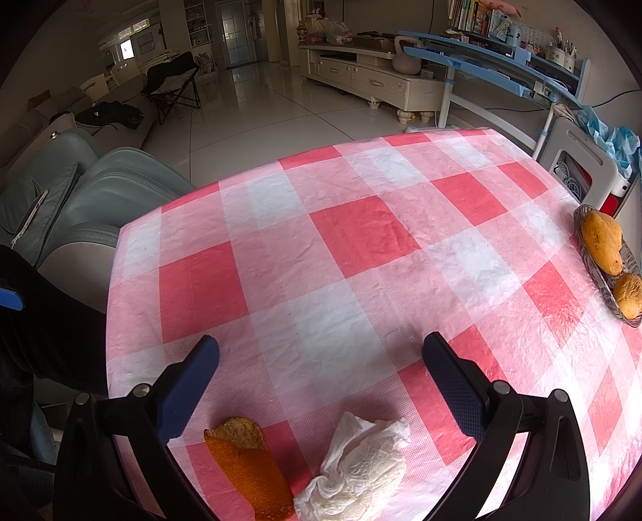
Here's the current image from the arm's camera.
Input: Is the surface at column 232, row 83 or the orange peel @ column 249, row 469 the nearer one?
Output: orange peel @ column 249, row 469
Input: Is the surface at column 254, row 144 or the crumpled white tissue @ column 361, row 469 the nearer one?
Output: crumpled white tissue @ column 361, row 469
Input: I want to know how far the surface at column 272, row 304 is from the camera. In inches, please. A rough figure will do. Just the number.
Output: 5
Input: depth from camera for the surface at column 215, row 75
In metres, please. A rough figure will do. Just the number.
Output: 3.09
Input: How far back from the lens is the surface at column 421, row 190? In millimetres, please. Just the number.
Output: 180
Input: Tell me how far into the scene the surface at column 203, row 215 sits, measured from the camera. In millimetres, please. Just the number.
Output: 170
